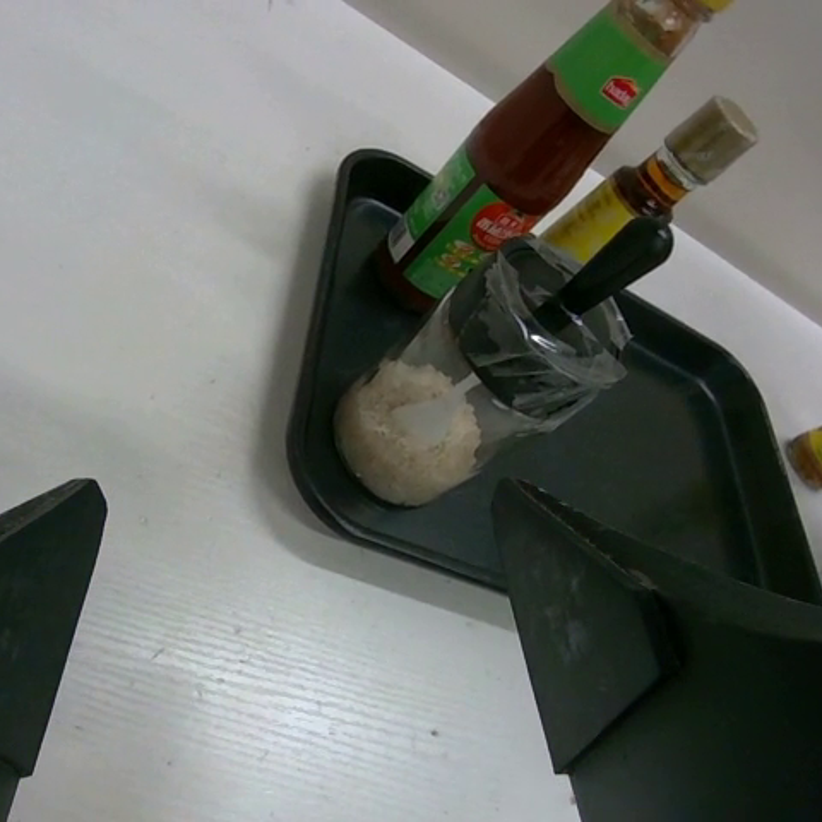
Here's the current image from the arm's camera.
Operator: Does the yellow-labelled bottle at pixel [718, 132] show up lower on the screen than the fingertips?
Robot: No
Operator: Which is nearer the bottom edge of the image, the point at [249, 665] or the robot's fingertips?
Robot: The point at [249, 665]
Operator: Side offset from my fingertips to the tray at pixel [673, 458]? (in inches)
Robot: 9 inches to the right
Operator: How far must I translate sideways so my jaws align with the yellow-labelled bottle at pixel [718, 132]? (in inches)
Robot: 7 inches to the right
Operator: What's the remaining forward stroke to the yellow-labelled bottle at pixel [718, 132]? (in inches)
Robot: Approx. 7 inches
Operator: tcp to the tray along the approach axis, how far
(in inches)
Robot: Approx. 7 inches
